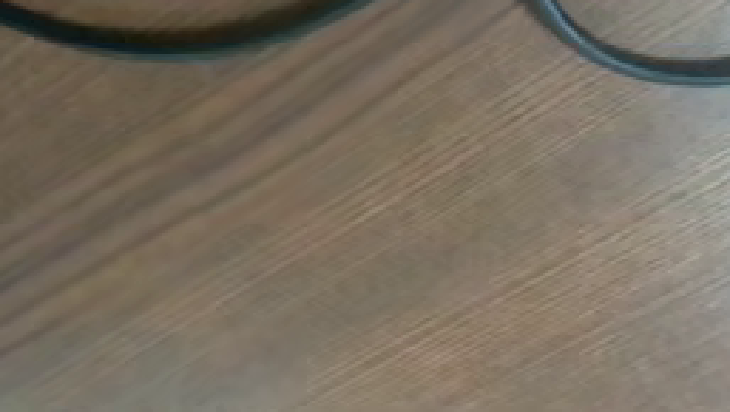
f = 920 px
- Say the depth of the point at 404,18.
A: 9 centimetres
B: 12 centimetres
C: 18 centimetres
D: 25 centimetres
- D: 25 centimetres
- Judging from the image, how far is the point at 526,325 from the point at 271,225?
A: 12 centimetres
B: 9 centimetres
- B: 9 centimetres
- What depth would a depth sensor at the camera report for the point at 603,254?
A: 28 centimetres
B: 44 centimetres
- A: 28 centimetres
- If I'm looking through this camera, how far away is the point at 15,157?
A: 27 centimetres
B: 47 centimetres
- A: 27 centimetres
